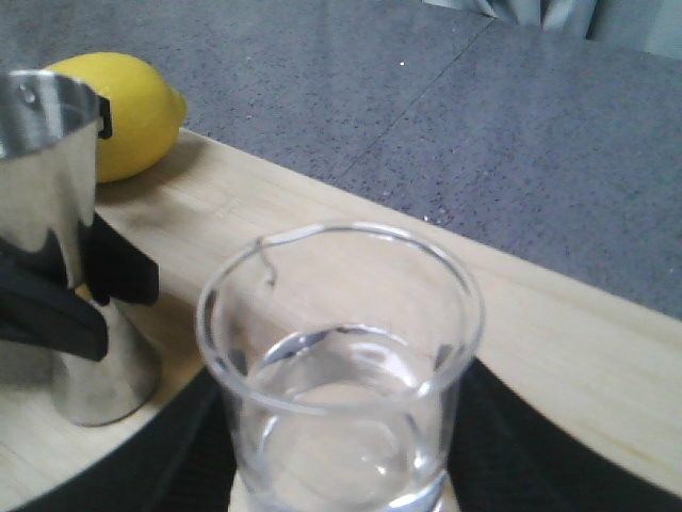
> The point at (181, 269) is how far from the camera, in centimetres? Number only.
25.2
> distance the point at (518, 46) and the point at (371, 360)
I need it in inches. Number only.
16.2
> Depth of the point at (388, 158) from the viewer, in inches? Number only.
13.7
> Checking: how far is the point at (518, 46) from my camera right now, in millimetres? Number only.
471
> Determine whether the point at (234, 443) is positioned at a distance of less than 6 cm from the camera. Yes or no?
no
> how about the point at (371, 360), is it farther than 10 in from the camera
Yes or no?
no
